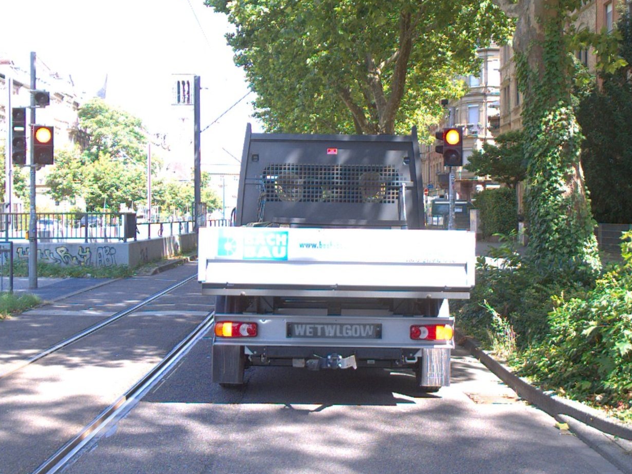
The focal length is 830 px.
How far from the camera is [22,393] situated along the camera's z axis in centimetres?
712

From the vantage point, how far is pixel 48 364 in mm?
8534

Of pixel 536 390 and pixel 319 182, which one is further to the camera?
pixel 319 182

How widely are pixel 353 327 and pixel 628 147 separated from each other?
797 inches

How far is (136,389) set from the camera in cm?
729

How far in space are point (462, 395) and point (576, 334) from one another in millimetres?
1089

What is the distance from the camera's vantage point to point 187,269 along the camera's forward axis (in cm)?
2374

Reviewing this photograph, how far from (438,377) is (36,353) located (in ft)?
15.4

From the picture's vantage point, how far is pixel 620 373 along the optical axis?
655cm

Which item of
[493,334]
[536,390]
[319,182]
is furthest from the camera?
[493,334]

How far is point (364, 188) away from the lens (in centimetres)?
864

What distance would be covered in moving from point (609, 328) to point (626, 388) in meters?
0.52

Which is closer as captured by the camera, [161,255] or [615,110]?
[161,255]

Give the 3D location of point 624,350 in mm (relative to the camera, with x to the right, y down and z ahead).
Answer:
(2342, 823, 6314)

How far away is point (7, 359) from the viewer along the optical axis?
8810mm

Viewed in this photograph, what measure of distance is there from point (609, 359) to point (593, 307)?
1120 mm

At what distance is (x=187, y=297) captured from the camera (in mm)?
15492

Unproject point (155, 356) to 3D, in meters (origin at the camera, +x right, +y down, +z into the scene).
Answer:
(-1.75, 1.24, 9.14)

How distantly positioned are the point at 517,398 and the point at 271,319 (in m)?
2.28

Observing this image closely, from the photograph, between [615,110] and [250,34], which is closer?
[615,110]

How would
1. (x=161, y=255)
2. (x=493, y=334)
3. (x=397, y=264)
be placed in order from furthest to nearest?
1. (x=161, y=255)
2. (x=493, y=334)
3. (x=397, y=264)

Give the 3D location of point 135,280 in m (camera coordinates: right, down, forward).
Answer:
(-4.17, 0.94, 19.30)

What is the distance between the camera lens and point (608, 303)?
6745mm
